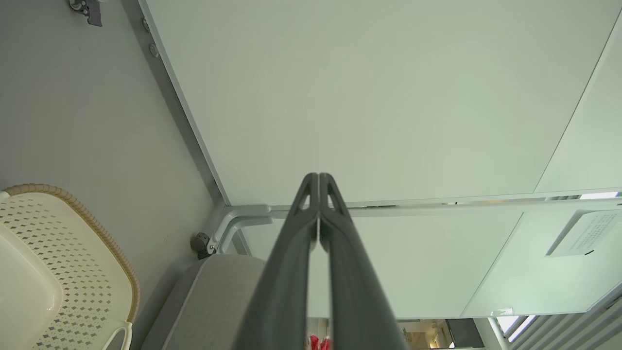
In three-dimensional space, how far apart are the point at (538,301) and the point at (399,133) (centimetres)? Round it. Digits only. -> 144
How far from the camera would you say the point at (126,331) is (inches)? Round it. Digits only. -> 15
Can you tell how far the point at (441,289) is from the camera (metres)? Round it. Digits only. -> 1.24
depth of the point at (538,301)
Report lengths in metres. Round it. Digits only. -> 1.27
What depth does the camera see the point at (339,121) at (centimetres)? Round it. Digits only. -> 71
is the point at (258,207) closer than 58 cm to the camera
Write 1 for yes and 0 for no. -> 0
